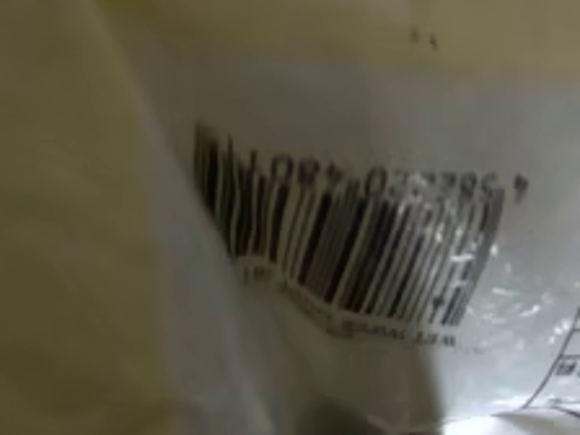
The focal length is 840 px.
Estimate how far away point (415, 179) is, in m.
0.083
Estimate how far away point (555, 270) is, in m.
0.092
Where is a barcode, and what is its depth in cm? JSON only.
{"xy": [376, 236], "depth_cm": 8.5}
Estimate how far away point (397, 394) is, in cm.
9.5
